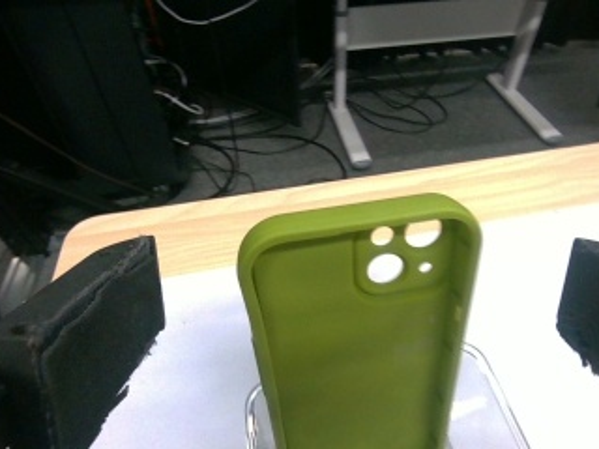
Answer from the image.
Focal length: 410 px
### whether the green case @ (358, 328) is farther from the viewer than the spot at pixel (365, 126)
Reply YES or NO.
NO

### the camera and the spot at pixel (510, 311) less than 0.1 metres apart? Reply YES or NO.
NO

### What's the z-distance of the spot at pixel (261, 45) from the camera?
About 127 centimetres from the camera.

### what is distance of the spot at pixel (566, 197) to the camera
About 36 centimetres from the camera.

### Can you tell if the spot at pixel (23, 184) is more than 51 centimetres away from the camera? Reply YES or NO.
YES

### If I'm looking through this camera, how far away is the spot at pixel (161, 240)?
Roughly 35 centimetres from the viewpoint.

